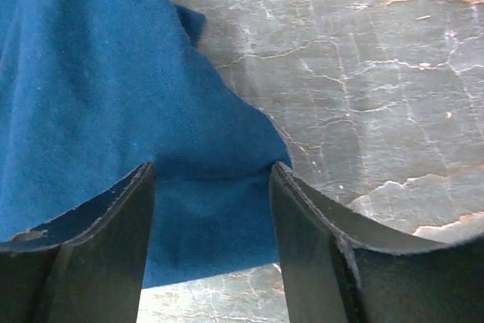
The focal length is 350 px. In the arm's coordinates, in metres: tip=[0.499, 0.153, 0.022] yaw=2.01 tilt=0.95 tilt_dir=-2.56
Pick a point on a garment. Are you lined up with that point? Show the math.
Garment: at (110, 99)
Going straight down, the gripper lands at: (211, 168)
Gap right in the image: about -0.049 m
Gap up in the image: about 0.031 m
Image right, in the arm's axes = (cos(yaw), sin(yaw)) = (cos(2.01), sin(2.01)) = (-0.425, 0.905)
Image up, in the arm's axes = (-sin(yaw), cos(yaw)) = (-0.905, -0.425)
Move = gap right * image right + gap up * image up = -0.049 * (-0.425, 0.905) + 0.031 * (-0.905, -0.425) = (-0.007, -0.058) m
Goal = tip + move = (0.499, 0.153) + (-0.007, -0.058) = (0.492, 0.095) m
Length of the move = sqrt((-0.007)^2 + (-0.058)^2) = 0.058 m
Lined up (within 0.02 m)? 0.058 >= 0.02, so no
